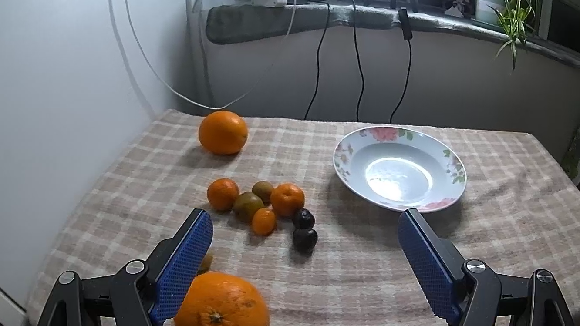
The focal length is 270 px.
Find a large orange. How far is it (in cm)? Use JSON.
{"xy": [222, 129], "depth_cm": 36.7}
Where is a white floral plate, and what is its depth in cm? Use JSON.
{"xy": [398, 169], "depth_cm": 35.5}
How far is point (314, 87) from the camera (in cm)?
60.4
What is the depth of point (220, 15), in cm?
54.2
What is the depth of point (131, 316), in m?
0.046
